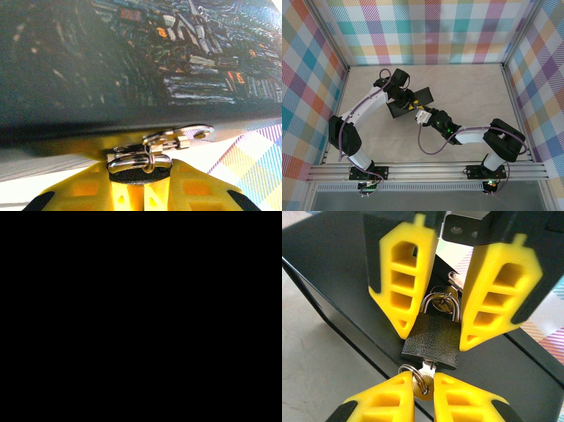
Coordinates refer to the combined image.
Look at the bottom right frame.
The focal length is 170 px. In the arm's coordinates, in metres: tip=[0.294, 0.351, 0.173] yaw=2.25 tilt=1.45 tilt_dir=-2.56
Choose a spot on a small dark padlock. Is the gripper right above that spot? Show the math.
Small dark padlock: at (434, 338)
Spot straight below the gripper: (423, 382)
Error right in the picture ≈ -0.005 m, after correcting for the viewing angle (in raw pixels, the point is right of the landing spot)
Error up in the picture ≈ 0.018 m
Picture right, in the arm's axes = (cos(yaw), sin(yaw)) = (cos(2.25), sin(2.25)) = (-0.628, 0.778)
Picture up, in the arm's axes = (-sin(yaw), cos(yaw)) = (-0.778, -0.628)
Move = error right · picture right + error up · picture up = -0.005 · (-0.628, 0.778) + 0.018 · (-0.778, -0.628) = (-0.011, -0.015) m
Target = tip + move = (0.294, 0.351) + (-0.011, -0.015) = (0.283, 0.336) m
Length of the move = √((-0.011)² + (-0.015)²) = 0.019 m
Lined up (within 0.02 m)? 0.019 < 0.02, so yes
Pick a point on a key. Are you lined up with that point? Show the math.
Key: at (426, 380)
Spot straight below the gripper: (423, 382)
Error right in the picture ≈ 0.001 m
Error up in the picture ≈ 0.002 m
Picture right, in the arm's axes = (cos(yaw), sin(yaw)) = (cos(2.25), sin(2.25)) = (-0.628, 0.778)
Picture up, in the arm's axes = (-sin(yaw), cos(yaw)) = (-0.778, -0.628)
Move = error right · picture right + error up · picture up = 0.001 · (-0.628, 0.778) + 0.002 · (-0.778, -0.628) = (-0.002, 0.000) m
Target = tip + move = (0.294, 0.351) + (-0.002, 0.000) = (0.292, 0.351) m
Length of the move = √((-0.002)² + 0.000²) = 0.002 m
Lined up (within 0.02 m)? 0.002 < 0.02, so yes
